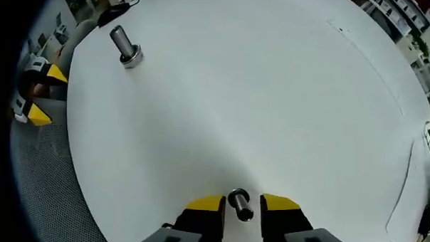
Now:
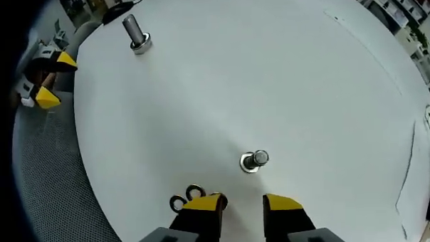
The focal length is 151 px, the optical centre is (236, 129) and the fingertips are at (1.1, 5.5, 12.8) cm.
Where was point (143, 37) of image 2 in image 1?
[133, 50]
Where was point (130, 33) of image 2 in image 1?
[119, 45]
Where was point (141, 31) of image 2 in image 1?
[131, 44]
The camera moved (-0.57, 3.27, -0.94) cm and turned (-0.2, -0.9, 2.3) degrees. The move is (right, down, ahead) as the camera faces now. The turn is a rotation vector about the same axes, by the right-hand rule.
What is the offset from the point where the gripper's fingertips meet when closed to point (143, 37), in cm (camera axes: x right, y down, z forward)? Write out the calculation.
In image 1: (133, 50)
Lens distortion: too large to triangulate
Depth by eye ≈ 16.3 cm
Right of the camera ≈ -13.9 cm
Down from the camera ≈ -13.9 cm
Offset = (right, down, depth) − fingertips = (-13.9, -13.9, 16.3) − (1.1, 5.5, 12.8) = (-15.0, -19.4, 3.5) cm
Between the fingers? no
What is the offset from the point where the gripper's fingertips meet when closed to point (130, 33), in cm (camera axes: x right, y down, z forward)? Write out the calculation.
In image 1: (119, 45)
Lens distortion: too large to triangulate
Depth by eye ≈ 14.0 cm
Right of the camera ≈ -14.9 cm
Down from the camera ≈ -13.7 cm
Offset = (right, down, depth) − fingertips = (-14.9, -13.7, 14.0) − (1.1, 5.5, 12.8) = (-16.0, -19.2, 1.2) cm
Between the fingers? no
